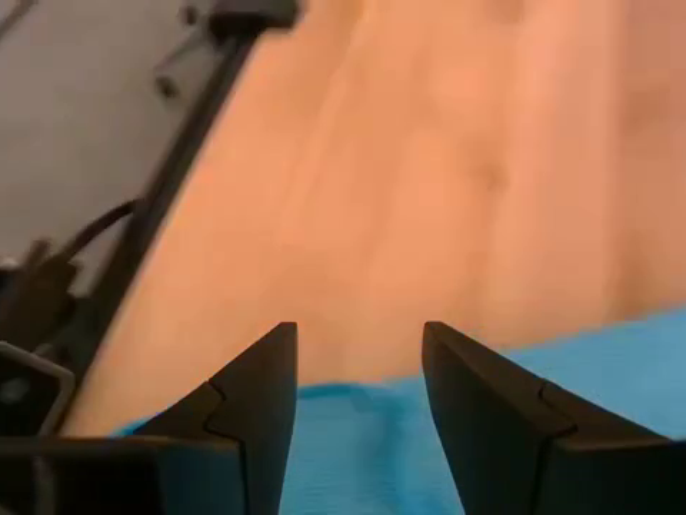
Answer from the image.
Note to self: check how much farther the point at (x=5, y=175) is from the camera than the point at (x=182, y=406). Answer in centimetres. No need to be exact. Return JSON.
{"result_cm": 134}
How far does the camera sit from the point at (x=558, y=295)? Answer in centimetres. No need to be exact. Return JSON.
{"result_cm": 18}
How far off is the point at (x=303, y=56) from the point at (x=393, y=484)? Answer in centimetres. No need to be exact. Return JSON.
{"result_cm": 23}
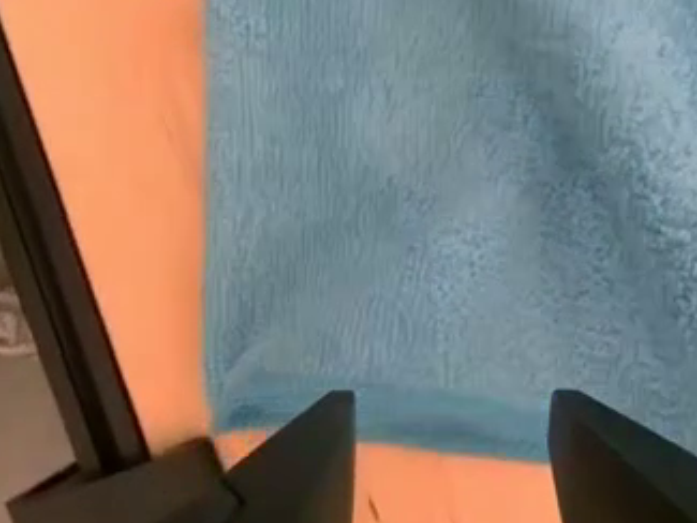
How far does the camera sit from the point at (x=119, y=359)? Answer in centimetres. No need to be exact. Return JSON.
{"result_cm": 18}
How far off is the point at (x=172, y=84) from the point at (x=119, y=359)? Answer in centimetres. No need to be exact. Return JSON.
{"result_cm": 7}
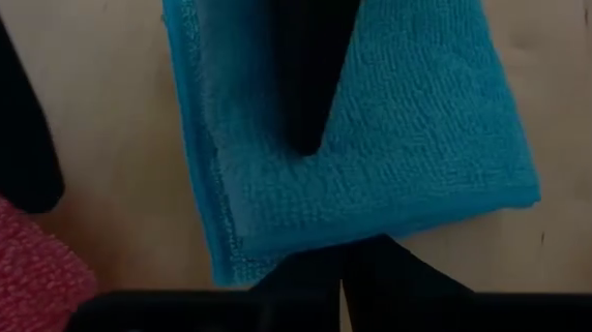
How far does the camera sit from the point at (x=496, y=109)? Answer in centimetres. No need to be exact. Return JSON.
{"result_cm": 10}
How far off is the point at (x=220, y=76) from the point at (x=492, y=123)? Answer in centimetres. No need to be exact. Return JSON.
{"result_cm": 8}
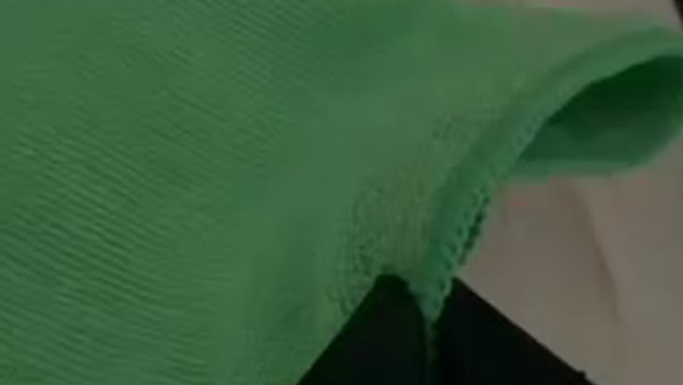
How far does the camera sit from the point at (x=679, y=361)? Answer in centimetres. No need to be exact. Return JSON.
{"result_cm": 23}
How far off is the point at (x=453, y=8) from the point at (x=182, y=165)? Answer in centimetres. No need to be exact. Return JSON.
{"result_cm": 7}
